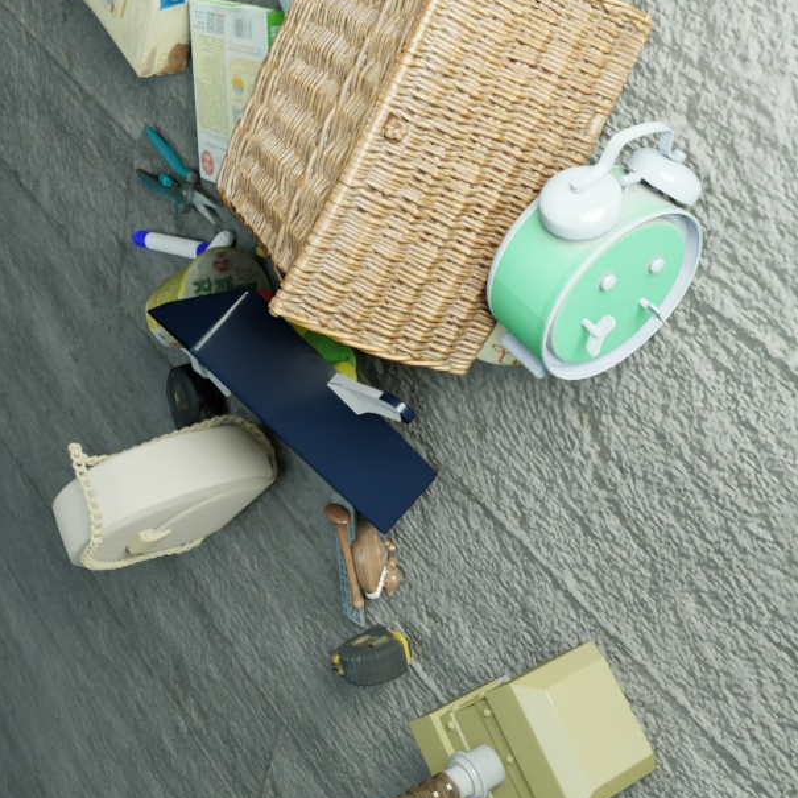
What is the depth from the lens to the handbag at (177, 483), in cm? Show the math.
Opposite edges: (52, 511), (276, 470)
Physical span across the view ≈ 23.2 cm
Apparent span = √((276 - 52)² + (511 - 470)²) = 228 px
Focal length ≈ 1210 px
Distance from the camera = focal length · physical span / apparent span = 1210 · 23.2 / 228 = 123.1 cm
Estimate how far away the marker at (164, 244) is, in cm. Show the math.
Opposite edges: (130, 234), (207, 249)
Physical span across the view ≈ 8.2 cm
Apparent span = √((207 - 130)² + (249 - 234)²) = 78 px
Distance from the camera = focal length · physical span / apparent span = 1210 · 8.2 / 78 = 127.2 cm
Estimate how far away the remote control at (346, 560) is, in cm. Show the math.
Opposite edges: (336, 502), (359, 625)
Physical span across the view ≈ 11.9 cm
Apparent span = √((359 - 336)² + (625 - 502)²) = 125 px
Distance from the camera = focal length · physical span / apparent span = 1210 · 11.9 / 125 = 115.2 cm
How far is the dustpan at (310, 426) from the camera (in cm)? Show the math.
Opposite edges: (195, 297), (410, 506)
Physical span across the view ≈ 24.6 cm
Apparent span = √((410 - 195)² + (506 - 297)²) = 300 px
Distance from the camera = focal length · physical span / apparent span = 1210 · 24.6 / 300 = 99.2 cm
